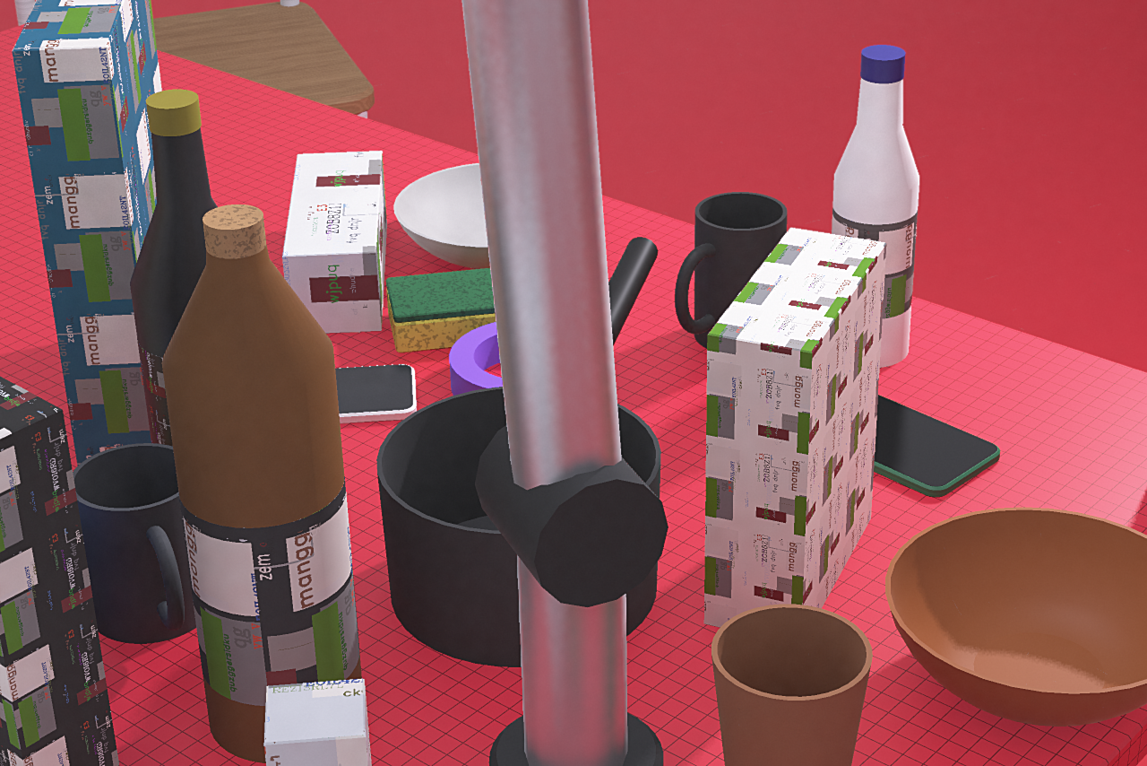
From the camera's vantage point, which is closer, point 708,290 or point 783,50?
point 708,290

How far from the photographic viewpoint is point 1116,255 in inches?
134.43

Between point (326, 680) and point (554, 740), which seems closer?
point (554, 740)

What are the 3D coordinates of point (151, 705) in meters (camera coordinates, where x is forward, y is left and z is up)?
(1.225, 0.242, -0.185)

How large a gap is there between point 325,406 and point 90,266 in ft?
1.152

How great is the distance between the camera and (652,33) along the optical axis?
4.344m

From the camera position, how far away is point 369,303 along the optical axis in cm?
160.6

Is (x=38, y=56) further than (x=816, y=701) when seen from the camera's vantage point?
Yes

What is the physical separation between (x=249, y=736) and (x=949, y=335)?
2.180 ft

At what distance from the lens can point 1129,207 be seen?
3570mm

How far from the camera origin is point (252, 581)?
3.667ft

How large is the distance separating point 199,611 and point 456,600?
0.518ft

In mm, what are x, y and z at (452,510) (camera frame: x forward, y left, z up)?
(1370, 77, -82)

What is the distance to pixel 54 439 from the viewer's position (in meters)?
1.012

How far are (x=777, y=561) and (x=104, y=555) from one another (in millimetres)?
393

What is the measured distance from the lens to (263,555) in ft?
3.642

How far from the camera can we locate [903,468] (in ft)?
4.647
